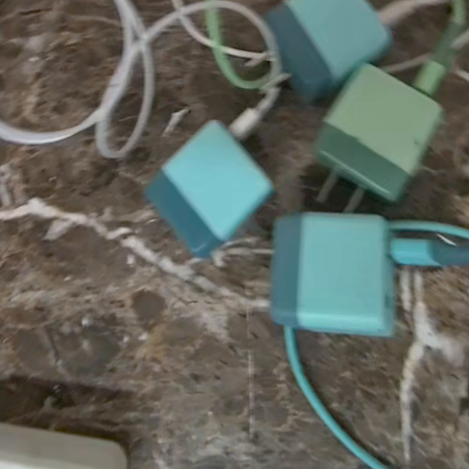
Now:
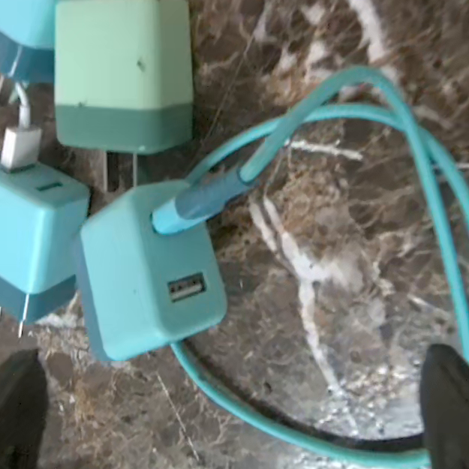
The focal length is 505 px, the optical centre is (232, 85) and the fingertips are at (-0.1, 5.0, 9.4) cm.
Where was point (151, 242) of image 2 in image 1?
[385, 260]
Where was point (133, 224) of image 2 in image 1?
[380, 242]
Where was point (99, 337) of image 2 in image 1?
[294, 301]
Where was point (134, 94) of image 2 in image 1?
[403, 158]
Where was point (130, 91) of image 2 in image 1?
[401, 154]
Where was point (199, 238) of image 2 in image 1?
[390, 274]
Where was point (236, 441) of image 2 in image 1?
[298, 435]
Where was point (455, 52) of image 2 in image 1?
out of view
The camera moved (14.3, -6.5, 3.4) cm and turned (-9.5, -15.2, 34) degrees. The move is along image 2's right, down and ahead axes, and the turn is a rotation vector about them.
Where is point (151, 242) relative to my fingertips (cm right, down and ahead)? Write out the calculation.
Same point in image 1: (385, 260)
Lens distortion: small
Without the rotation = (385, 260) rotated by (9.5, 15.2, -34) degrees = (593, 25)
Shift in x = 593 - 151 = 442 px
Pixels from centre = 593 - 232 = 361 px
Depth = (focal length * move right - pixels from centre * move ahead) / shift = (505 * 14.3 - 361 * 3.4) / 442 = (7221.5 - 1227.4) / 442 = 5994.1 / 442 = 13.6 cm
Right of the camera: about -2.2 cm
Down from the camera: about 3.9 cm
Offset = (right, down, depth) - fingertips = (-2.2, 3.9, 13.6) - (-0.1, 5.0, 9.4) = (-2.1, -1.1, 4.2) cm
Between the fingers? no
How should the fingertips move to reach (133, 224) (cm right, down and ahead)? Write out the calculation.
Same point in image 1: (380, 242)
Lens distortion: small
Without the rotation = (380, 242) rotated by (9.5, 15.2, -34) degrees = (577, 11)
Shift in x = 577 - 133 = 444 px
Pixels from centre = 577 - 232 = 345 px
Depth = (focal length * move right - pixels from centre * move ahead) / shift = (505 * 14.3 - 345 * 3.4) / 444 = (7221.5 - 1173) / 444 = 6048.5 / 444 = 13.6 cm
Right of the camera: about -2.7 cm
Down from the camera: about 3.5 cm
Offset = (right, down, depth) - fingertips = (-2.7, 3.5, 13.6) - (-0.1, 5.0, 9.4) = (-2.6, -1.5, 4.2) cm
Between the fingers? no
